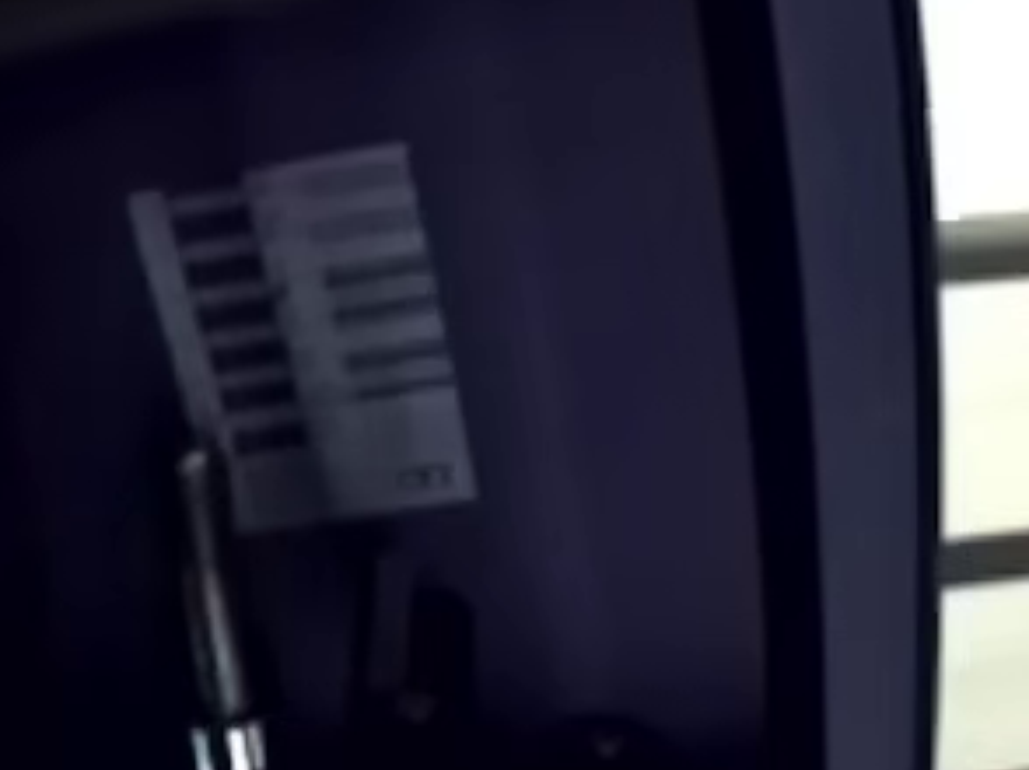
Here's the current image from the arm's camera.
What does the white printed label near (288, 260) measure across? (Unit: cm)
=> 3.5cm
